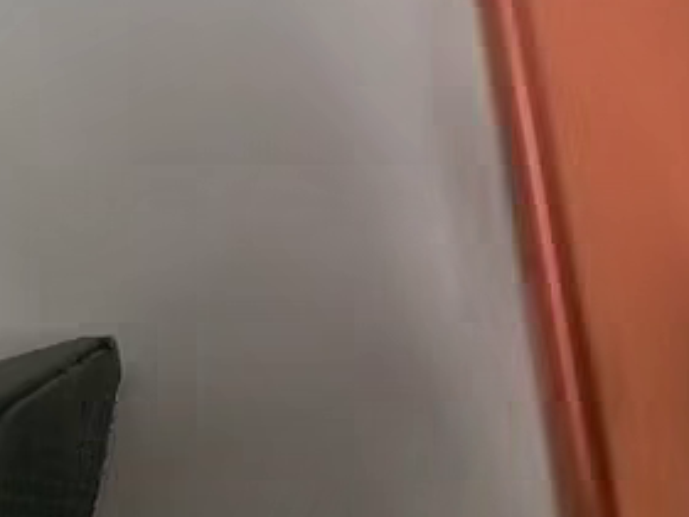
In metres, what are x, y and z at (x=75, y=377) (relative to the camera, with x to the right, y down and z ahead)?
(-0.024, 0.011, 0.087)

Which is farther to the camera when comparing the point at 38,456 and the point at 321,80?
the point at 321,80

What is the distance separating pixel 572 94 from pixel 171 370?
2.34 inches

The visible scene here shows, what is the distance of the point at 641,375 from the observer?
0.111 meters

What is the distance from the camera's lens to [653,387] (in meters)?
0.111

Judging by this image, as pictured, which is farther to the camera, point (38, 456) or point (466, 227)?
point (466, 227)

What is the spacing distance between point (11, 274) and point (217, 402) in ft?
0.085

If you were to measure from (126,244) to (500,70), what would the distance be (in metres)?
0.052

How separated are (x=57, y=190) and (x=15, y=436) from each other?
0.132 feet

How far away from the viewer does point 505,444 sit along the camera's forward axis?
11.3cm

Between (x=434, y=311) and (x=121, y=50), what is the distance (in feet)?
0.158

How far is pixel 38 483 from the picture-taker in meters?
0.077

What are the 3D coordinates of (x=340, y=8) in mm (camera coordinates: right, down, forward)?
(0, -32, 126)

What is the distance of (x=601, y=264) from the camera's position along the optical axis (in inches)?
4.50

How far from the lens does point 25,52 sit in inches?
4.41

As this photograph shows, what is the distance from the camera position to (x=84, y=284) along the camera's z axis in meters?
0.105

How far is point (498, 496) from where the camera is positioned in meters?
0.111

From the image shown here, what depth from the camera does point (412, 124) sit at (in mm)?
123

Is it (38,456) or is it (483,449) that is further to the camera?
(483,449)

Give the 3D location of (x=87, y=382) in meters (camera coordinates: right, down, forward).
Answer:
(-0.023, 0.011, 0.088)

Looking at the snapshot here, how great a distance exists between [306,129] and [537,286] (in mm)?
34
